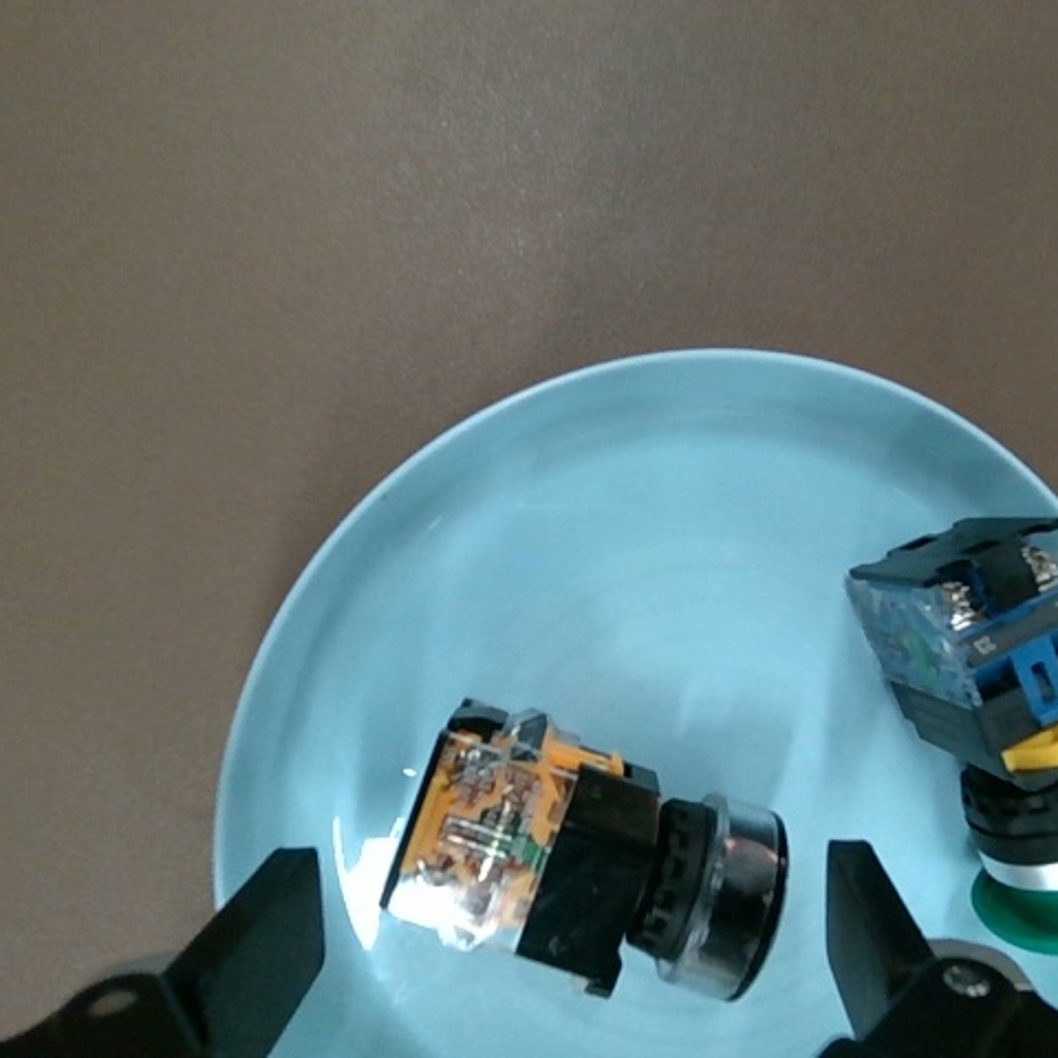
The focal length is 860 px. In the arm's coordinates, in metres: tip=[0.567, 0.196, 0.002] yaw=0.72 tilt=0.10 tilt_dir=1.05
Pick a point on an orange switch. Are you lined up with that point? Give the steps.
Orange switch: at (585, 847)
Going straight down, the gripper lands at: (579, 861)
Error right in the image ≈ 0.000 m
Error up in the image ≈ 0.012 m
Image right, in the arm's axes = (cos(yaw), sin(yaw)) = (cos(0.72), sin(0.72)) = (0.752, 0.659)
Image up, in the arm's axes = (-sin(yaw), cos(yaw)) = (-0.659, 0.752)
Move = error right × image right + error up × image up = 0.000 × (0.752, 0.659) + 0.012 × (-0.659, 0.752) = (-0.008, 0.009) m
Target = tip + move = (0.567, 0.196) + (-0.008, 0.009) = (0.559, 0.205) m
Length of the move = √((-0.008)² + 0.009²) = 0.012 m
Lined up (within 0.02 m)? 0.012 < 0.02, so yes
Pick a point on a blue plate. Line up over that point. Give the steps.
Blue plate: at (649, 472)
Going straight down, the gripper lands at: (579, 861)
Error right in the image ≈ 0.016 m
Error up in the image ≈ 0.075 m
Image right, in the arm's axes = (cos(yaw), sin(yaw)) = (cos(0.72), sin(0.72)) = (0.752, 0.659)
Image up, in the arm's axes = (-sin(yaw), cos(yaw)) = (-0.659, 0.752)
Move = error right × image right + error up × image up = 0.016 × (0.752, 0.659) + 0.075 × (-0.659, 0.752) = (-0.037, 0.067) m
Target = tip + move = (0.567, 0.196) + (-0.037, 0.067) = (0.530, 0.263) m
Length of the move = √((-0.037)² + 0.067²) = 0.077 m
Lined up already (within 0.02 m)? 0.077 ≥ 0.02, so no
